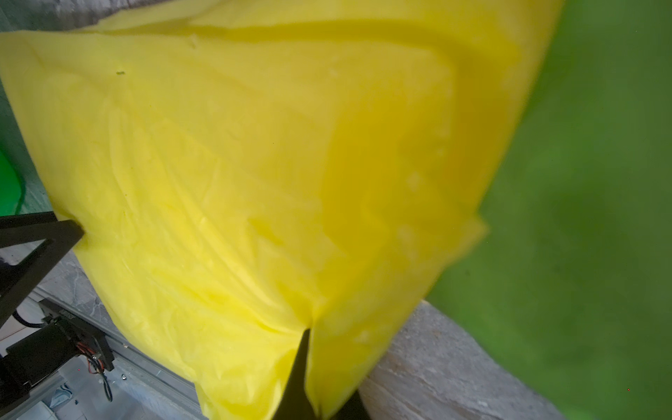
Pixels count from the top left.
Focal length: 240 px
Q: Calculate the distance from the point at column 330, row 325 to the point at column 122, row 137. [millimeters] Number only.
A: 135
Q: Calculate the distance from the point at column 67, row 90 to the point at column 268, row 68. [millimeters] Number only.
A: 137
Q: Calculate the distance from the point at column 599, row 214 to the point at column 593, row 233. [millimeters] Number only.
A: 6
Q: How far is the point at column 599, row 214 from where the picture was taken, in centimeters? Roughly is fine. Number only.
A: 7
